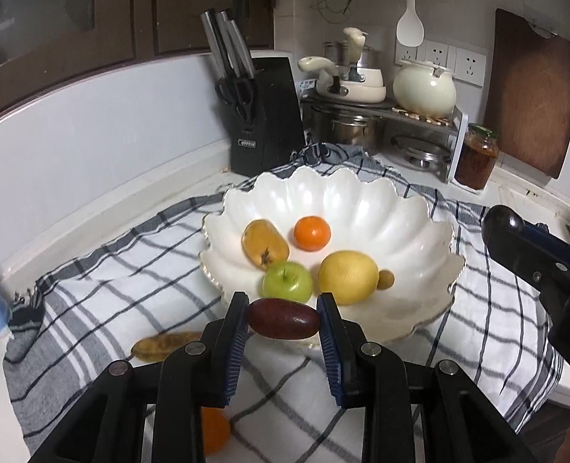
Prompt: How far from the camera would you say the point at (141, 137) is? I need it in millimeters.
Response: 374 millimeters

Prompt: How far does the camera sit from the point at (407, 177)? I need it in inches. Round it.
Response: 21 inches

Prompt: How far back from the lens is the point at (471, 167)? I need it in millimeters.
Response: 476 millimeters

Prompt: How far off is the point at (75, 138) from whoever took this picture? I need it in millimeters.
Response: 275 millimeters

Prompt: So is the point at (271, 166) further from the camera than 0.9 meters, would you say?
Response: nope

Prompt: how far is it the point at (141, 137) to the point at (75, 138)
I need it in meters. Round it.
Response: 0.12 meters

